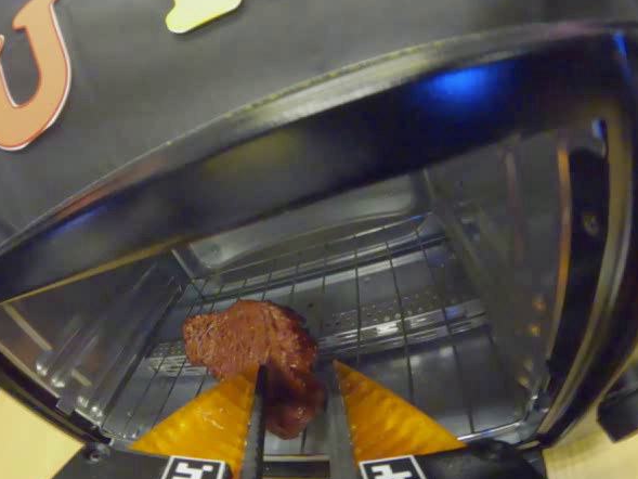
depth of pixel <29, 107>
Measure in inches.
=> roughly 15.1 in
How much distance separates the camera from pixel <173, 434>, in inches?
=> roughly 3.1 in
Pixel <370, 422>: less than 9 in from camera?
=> yep
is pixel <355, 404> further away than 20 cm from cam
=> nope
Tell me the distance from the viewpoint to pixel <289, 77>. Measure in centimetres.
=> roughly 40.9 cm
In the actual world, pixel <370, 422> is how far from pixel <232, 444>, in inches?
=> roughly 1.6 in
